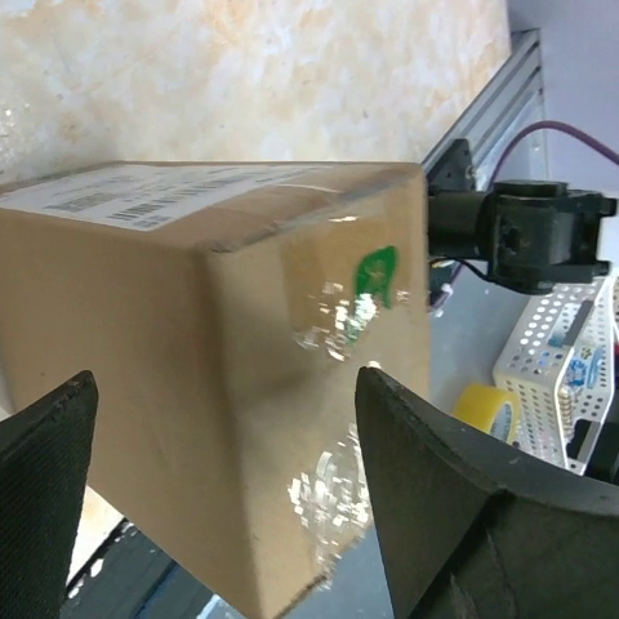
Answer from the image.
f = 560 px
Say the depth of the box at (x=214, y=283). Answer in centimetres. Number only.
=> 12.5
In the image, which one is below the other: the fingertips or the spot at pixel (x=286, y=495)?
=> the spot at pixel (x=286, y=495)
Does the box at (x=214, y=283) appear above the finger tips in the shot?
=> yes
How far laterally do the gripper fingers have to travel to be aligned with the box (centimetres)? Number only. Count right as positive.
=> -0.3
